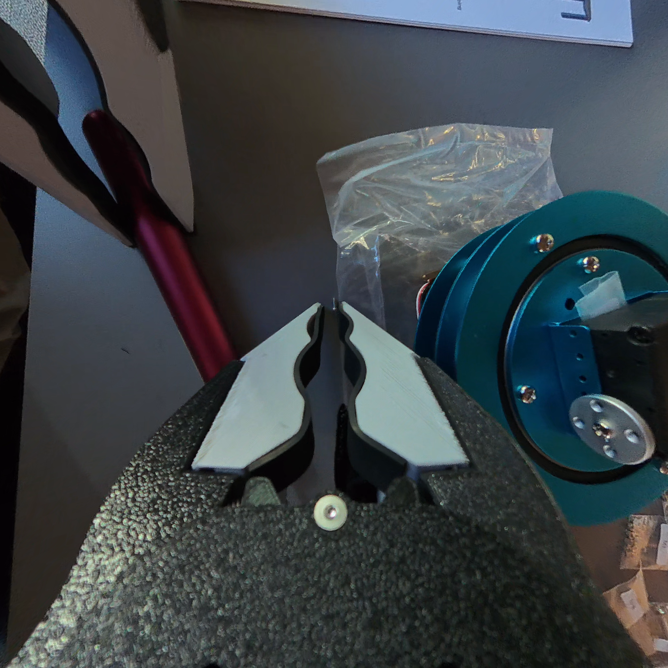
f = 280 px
> Which one is more distant from the lens: the screwdriver at (181, 296) or point (482, 400)?
The screwdriver at (181, 296)
> Checking: how far is the screwdriver at (181, 296) from point (139, 365) in centimetres? Roughly is fine.
4cm
> How much deeper does point (61, 31) sit in the image than point (141, 92) in centimetres? Roughly is fine.
4cm
> Tell me how far into the scene point (14, 106) sits, measured from the camera. Answer in centimetres. Roughly is fine.
9cm
> Which one is closer to the lens, point (410, 103) or point (139, 365), in this image?
Point (139, 365)
